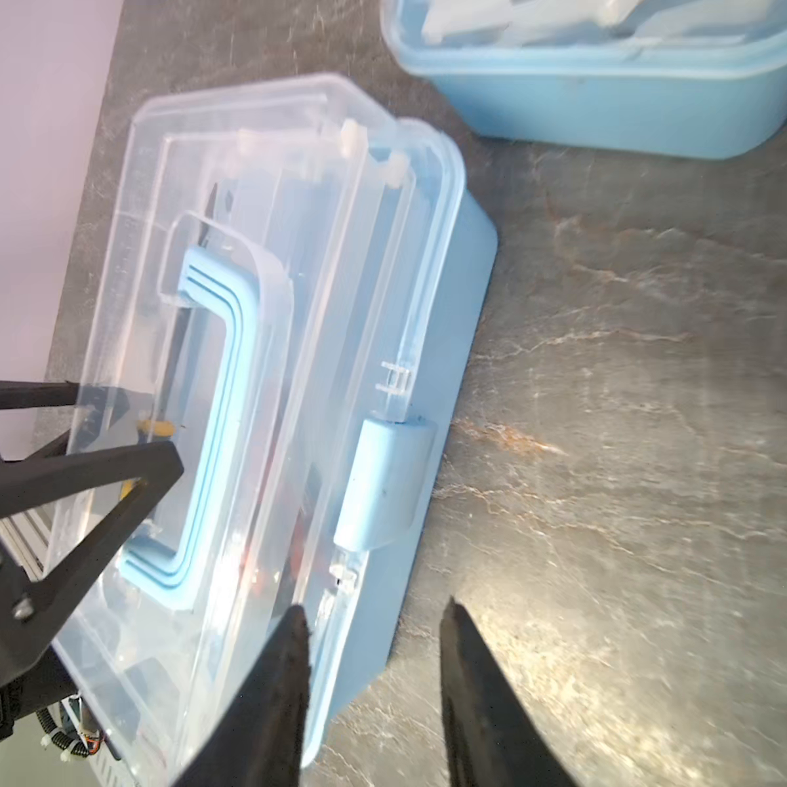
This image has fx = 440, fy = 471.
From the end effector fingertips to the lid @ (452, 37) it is 7.7 in.
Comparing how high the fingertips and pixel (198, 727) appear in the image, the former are higher.
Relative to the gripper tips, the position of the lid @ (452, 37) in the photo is higher.
